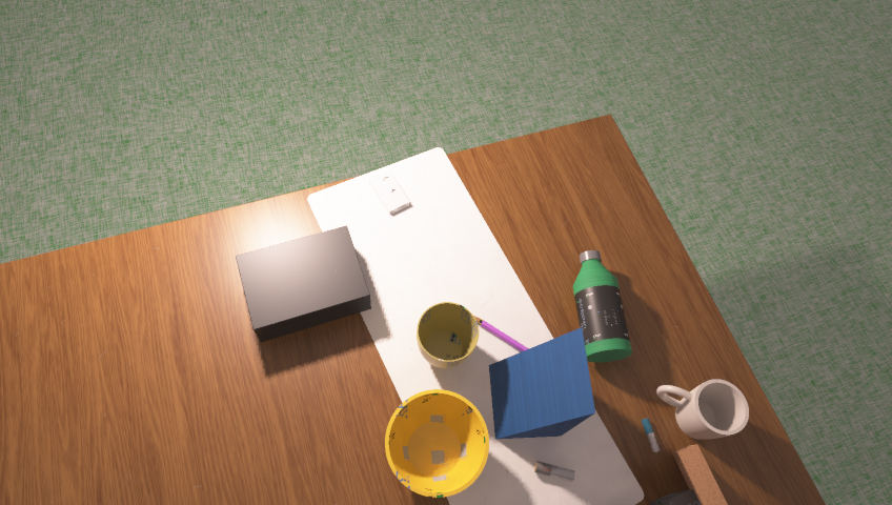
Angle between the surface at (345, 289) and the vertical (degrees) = 90
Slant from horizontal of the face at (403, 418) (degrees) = 70
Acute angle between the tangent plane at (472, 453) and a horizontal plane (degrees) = 66
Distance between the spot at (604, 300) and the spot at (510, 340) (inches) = 5.5
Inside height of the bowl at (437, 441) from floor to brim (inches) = 2.3
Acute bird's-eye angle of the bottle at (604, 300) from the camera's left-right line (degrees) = 86
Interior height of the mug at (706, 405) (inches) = 2.8
